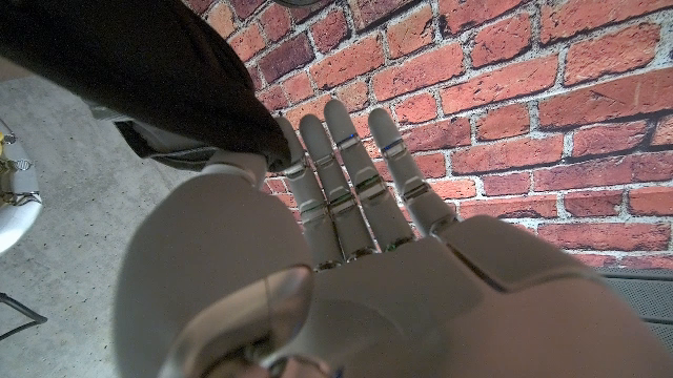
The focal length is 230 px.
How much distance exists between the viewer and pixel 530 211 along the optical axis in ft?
1.773

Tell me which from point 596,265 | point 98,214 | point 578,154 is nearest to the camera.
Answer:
point 578,154

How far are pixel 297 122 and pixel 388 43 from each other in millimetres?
327

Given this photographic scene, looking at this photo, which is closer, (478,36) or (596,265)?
(478,36)

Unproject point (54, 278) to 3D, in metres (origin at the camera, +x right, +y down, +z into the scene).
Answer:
(-0.714, 0.199, 0.604)

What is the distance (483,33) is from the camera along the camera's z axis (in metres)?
0.409

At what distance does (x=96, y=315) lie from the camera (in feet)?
2.165

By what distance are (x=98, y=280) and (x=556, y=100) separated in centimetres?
116.3

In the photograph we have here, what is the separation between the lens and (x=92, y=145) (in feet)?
2.271

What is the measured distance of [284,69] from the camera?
624 millimetres

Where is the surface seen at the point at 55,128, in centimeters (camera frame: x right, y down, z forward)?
(-75.0, -16.6, 63.7)

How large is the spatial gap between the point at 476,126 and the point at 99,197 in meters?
1.024

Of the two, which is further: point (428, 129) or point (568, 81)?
point (428, 129)

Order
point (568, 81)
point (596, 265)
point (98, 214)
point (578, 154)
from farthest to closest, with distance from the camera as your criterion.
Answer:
point (98, 214) → point (596, 265) → point (578, 154) → point (568, 81)

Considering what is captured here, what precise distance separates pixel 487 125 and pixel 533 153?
0.335ft

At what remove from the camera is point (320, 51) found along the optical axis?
55.2 cm

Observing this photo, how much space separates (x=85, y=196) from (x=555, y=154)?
1.162m

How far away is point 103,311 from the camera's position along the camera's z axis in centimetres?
67.3

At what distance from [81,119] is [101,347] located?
60.4 centimetres

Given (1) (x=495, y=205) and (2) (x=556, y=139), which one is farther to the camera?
(1) (x=495, y=205)

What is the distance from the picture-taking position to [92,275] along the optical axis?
0.662m

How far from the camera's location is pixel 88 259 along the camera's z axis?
65.9 centimetres

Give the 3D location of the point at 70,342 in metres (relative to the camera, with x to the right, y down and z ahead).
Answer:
(-0.684, 0.357, 0.616)
